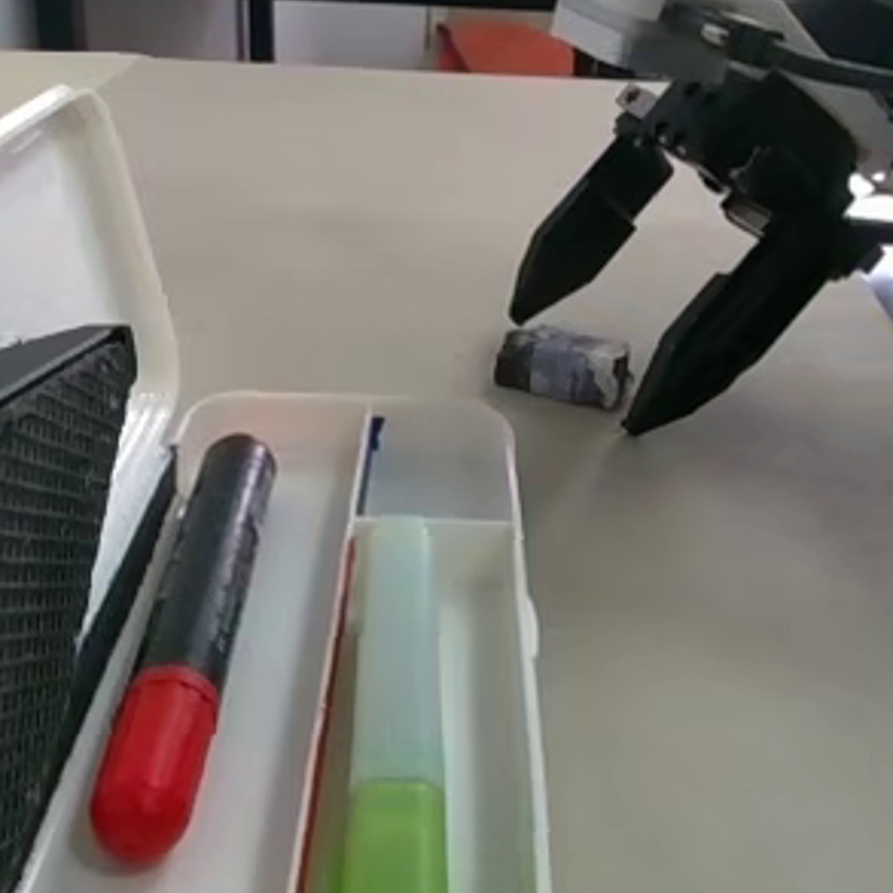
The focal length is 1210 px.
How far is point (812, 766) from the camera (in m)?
0.238
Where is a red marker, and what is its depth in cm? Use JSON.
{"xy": [144, 784], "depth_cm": 21.1}
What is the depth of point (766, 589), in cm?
29.1
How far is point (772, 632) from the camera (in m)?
0.277
